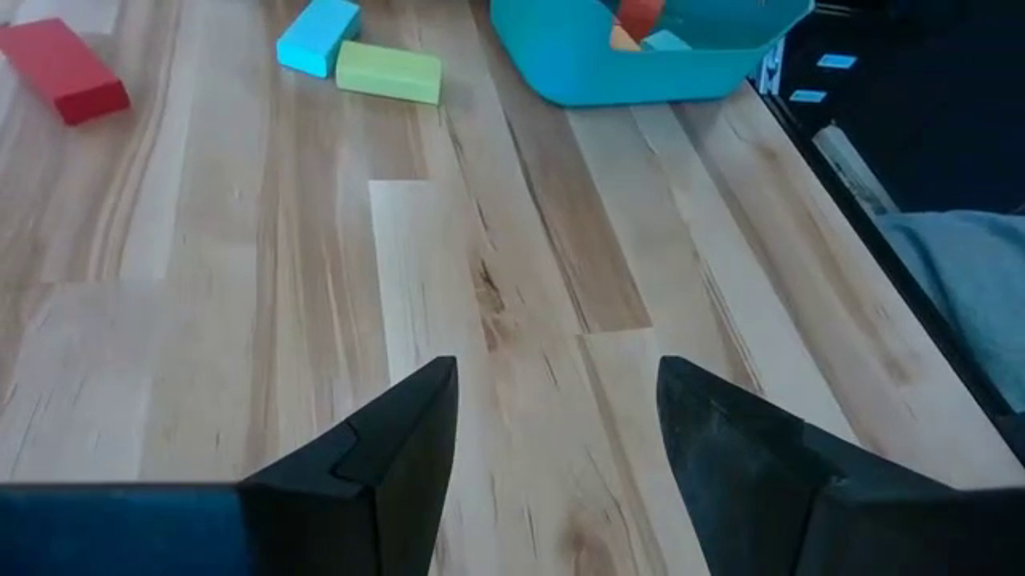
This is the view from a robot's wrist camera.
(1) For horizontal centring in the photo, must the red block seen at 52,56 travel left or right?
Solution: Right.
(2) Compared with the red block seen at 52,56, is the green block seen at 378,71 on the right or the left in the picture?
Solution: Right.
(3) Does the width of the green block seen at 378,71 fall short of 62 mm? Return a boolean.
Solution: True
